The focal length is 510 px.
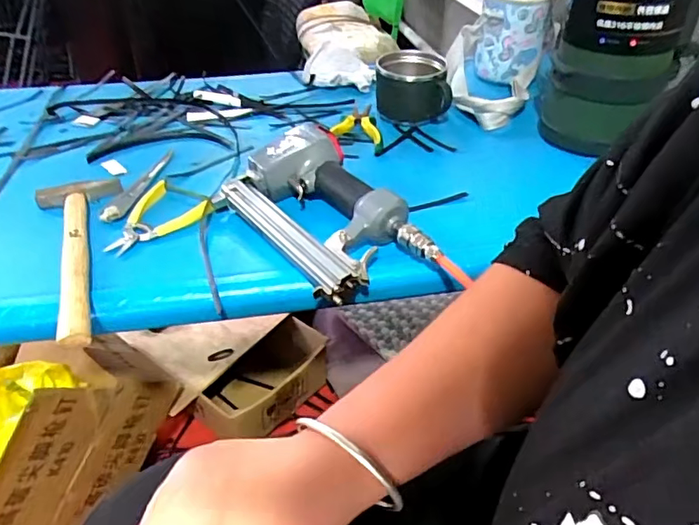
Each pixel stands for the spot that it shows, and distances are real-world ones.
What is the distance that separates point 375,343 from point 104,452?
1.574 feet

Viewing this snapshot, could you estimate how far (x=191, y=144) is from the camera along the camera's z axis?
2.472 feet

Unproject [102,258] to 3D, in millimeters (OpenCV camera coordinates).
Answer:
(-257, -4, 534)

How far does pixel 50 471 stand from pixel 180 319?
344 mm

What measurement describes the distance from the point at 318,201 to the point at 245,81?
43.0cm

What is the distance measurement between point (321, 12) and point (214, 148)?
139.1 cm

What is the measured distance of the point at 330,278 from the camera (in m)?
0.472

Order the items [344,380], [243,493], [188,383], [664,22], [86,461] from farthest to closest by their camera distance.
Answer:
[344,380] → [188,383] → [86,461] → [664,22] → [243,493]

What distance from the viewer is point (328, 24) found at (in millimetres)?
1864

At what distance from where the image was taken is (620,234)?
22.1 centimetres

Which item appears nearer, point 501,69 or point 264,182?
point 264,182

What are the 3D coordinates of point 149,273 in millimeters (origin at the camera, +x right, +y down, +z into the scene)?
(-204, 11, 523)

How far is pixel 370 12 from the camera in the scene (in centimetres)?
192.9

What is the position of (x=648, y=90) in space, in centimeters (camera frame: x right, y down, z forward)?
(38.0, -21.9, 65.1)

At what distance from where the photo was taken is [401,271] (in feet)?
1.748

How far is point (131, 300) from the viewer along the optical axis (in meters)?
0.501

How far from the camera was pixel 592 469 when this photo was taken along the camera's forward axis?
16.0 centimetres

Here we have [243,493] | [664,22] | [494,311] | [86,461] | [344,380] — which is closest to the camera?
[243,493]

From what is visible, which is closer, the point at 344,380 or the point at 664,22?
the point at 664,22

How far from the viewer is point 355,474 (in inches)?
10.06

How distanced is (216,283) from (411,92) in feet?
1.462

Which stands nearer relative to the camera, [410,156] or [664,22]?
[664,22]

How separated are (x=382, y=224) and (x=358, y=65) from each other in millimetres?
511
